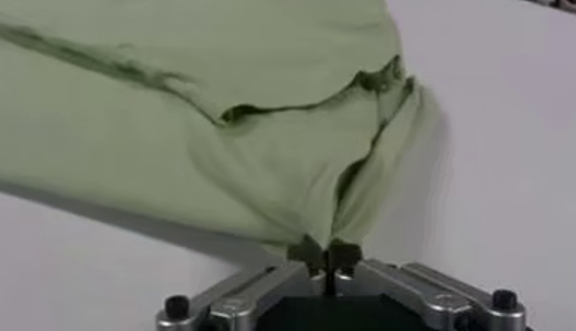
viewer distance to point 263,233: 27.0 cm
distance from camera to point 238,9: 41.2 cm
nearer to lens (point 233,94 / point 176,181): point 176,181
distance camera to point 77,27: 36.8 cm
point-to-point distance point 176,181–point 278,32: 16.8 cm
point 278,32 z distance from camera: 39.4 cm
